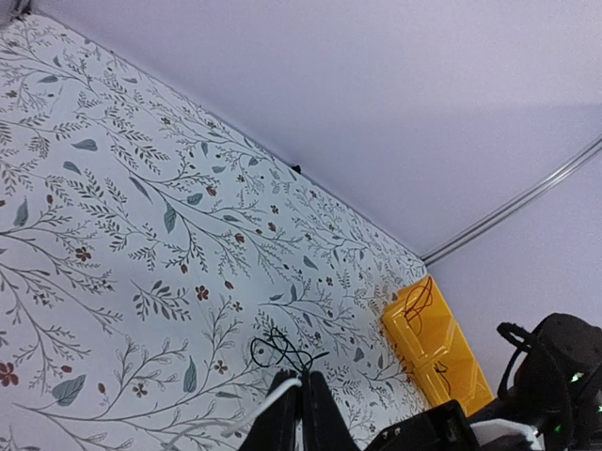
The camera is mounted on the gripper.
(1) distance from camera to the spot at 122,355? In mm, please. Just the number.
Solution: 221
(2) Compare the depth of the spot at 124,337 and the spot at 342,96; which is closer to the camera?
Solution: spot at 124,337
(3) What is the distance between the camera and the spot at 107,310? In mm, please. Just the number.
Solution: 232
(4) Say which is more distant from the camera: the spot at 515,403 or the spot at 329,292.
Solution: spot at 329,292
(5) Estimate the distance between the camera and the spot at 294,194. In mm, please. Just the number.
Solution: 570
(6) How far is the spot at 294,194 from the spot at 107,310? In mm, please. Just the number.
Solution: 391
